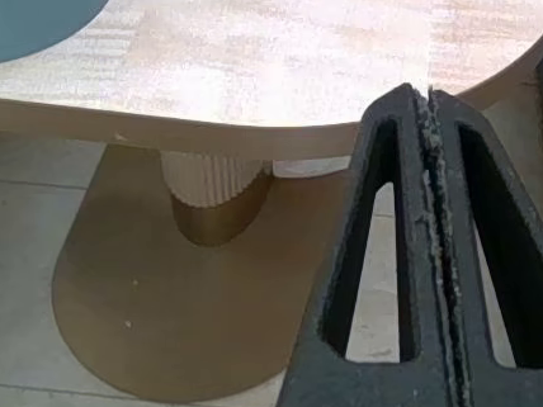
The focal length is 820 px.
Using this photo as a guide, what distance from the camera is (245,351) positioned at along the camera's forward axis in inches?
42.73

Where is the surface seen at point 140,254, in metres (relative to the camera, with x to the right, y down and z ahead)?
(-0.183, 0.070, 1.190)

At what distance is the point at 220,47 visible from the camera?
360 millimetres

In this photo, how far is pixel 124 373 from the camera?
107.5 cm

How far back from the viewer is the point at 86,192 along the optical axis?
1265mm

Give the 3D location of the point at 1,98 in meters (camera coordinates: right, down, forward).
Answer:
(-0.109, -0.043, 0.341)

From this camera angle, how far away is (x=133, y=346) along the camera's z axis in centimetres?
109.8

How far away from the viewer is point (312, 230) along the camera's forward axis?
1.201m

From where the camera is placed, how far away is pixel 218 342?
109.6 centimetres

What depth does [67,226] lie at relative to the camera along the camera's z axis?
122.6cm

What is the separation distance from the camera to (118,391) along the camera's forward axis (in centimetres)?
106.2

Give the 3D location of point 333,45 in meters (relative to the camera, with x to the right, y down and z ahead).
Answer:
(0.027, -0.070, 0.358)
